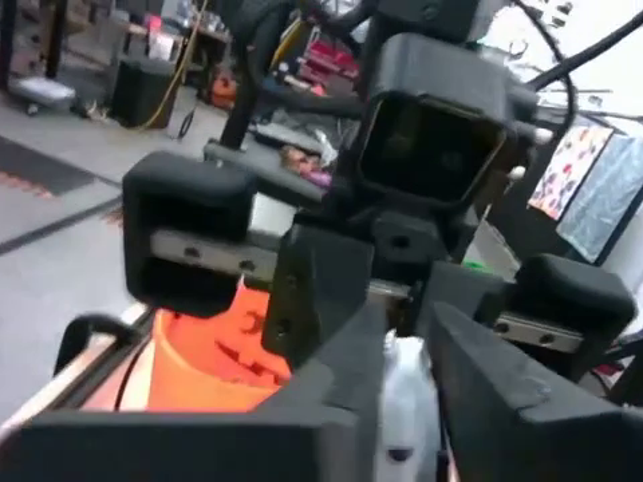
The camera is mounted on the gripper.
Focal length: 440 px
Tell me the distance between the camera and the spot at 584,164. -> 457 cm
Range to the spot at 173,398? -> 40 cm
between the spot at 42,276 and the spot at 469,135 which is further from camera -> The spot at 42,276
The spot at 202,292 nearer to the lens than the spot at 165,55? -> Yes
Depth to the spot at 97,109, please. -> 419 cm
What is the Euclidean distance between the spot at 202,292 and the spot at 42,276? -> 215 cm
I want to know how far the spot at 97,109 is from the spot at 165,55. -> 112 cm
